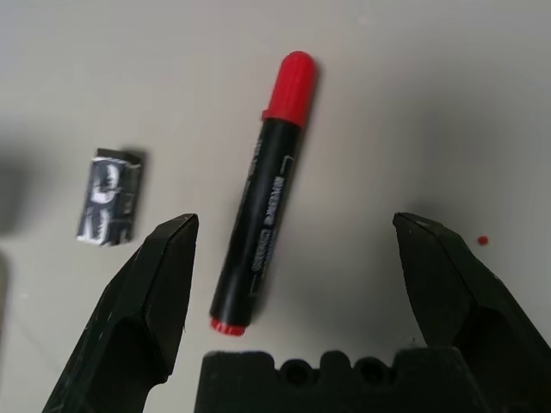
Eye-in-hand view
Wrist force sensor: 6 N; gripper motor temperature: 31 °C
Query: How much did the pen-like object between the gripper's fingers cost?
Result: I can't tell its price from a photo.
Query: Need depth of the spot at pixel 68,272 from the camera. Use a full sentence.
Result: The spot at pixel 68,272 is at a depth of 16.1cm.
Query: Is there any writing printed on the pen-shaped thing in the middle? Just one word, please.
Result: Yes
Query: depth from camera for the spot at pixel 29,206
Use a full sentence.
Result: The camera sees the spot at pixel 29,206 at a depth of 16.6cm.
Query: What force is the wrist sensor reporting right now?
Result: 6 N
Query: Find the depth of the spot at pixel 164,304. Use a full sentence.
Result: The spot at pixel 164,304 has a depth from the camera of 8.5cm.
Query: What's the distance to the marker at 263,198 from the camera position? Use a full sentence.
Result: The marker at 263,198 lies at roughly 14.2cm from the camera.
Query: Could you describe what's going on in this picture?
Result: A black marker with a red cap lies on a pale, plain surface, with a small black-and-silver block to its left. The dark fingers of a gripper reach in from the bottom on either side, and there is a small red dot near the right edge.
